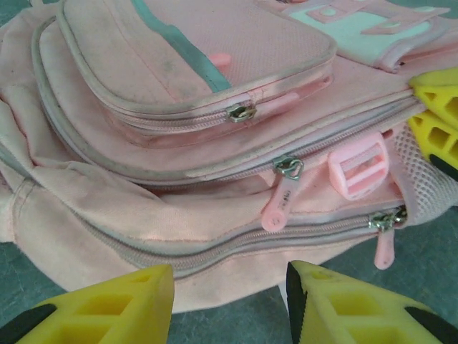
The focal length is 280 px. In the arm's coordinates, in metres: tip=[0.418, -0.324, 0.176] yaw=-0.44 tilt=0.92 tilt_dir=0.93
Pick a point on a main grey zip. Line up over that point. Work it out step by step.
Main grey zip: at (236, 247)
Where the gripper would land: (198, 288)
Offset right in the picture ≈ 0.019 m
Offset up in the picture ≈ 0.021 m
Picture right, in the arm's axes = (cos(yaw), sin(yaw)) = (cos(-0.44), sin(-0.44)) = (0.905, -0.426)
Picture up, in the arm's axes = (-sin(yaw), cos(yaw)) = (0.426, 0.905)
Move = offset right * picture right + offset up * picture up = 0.019 * (0.905, -0.426) + 0.021 * (0.426, 0.905) = (0.026, 0.011) m
Goal = tip + move = (0.418, -0.324) + (0.026, 0.011) = (0.444, -0.313) m
Length of the move = sqrt(0.026^2 + 0.011^2) = 0.028 m
Lined up before moving (within 0.02 m)? 0.028 >= 0.02, so no
